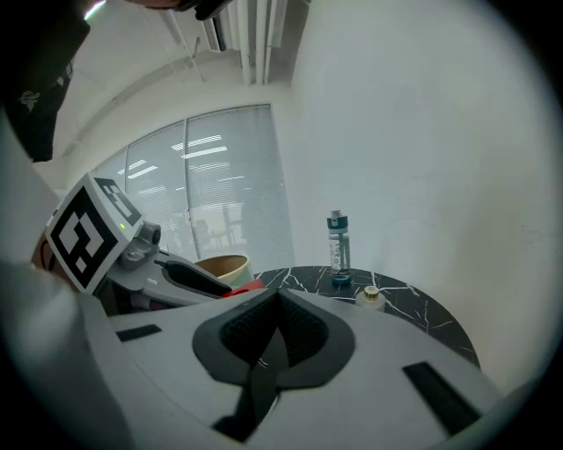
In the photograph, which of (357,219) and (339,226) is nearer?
(339,226)

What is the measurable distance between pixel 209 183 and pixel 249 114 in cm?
97.1

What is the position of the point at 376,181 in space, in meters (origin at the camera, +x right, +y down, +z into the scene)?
(0.427, -0.187, 0.494)

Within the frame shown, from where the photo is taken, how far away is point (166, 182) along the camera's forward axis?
4.213ft

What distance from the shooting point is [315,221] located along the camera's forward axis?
1.308 m

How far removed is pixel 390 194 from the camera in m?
0.440

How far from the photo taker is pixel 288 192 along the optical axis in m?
1.391

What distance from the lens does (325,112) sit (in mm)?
745

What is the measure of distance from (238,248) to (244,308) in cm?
144.0

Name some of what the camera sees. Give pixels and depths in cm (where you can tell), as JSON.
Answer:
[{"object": "cream container", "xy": [219, 264], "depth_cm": 36.4}, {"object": "round black marble table", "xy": [413, 308]}, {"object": "small gold-capped jar", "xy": [370, 294], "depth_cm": 22.5}, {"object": "clear bottle", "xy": [337, 246]}]

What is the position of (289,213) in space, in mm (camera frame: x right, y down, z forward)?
(106, -114, 1409)

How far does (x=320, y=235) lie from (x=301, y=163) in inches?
31.99

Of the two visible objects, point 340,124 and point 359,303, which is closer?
point 359,303

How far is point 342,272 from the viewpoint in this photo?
1.389 ft

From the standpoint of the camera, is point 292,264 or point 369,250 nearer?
point 369,250

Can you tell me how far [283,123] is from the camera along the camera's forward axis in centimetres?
133.2

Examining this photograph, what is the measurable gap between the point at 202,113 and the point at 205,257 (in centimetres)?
178.7

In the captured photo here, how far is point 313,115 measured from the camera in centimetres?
91.7
